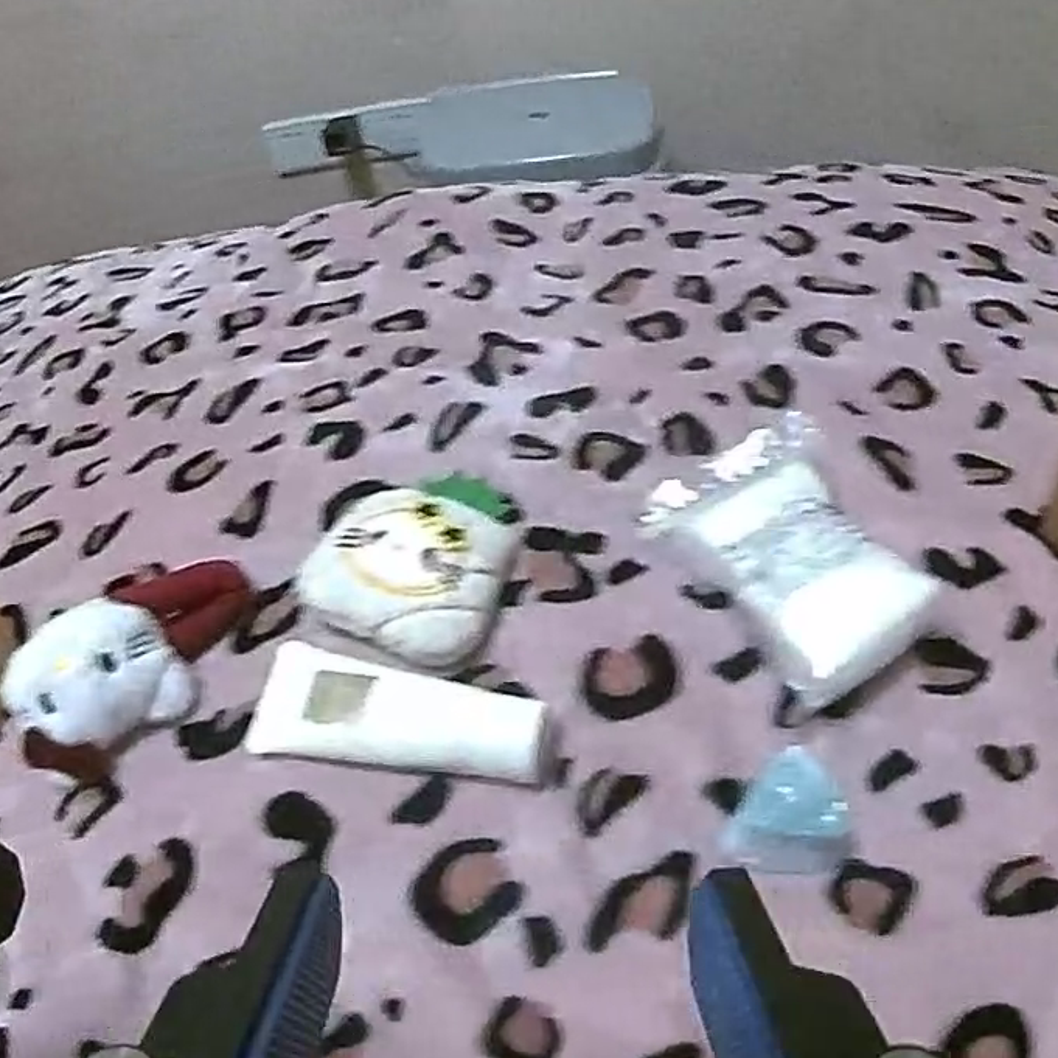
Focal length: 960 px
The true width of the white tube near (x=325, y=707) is 33 mm.
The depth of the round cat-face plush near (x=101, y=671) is 338 mm.
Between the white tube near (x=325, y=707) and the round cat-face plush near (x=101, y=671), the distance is 89 mm.
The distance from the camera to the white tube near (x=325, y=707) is 333 mm.
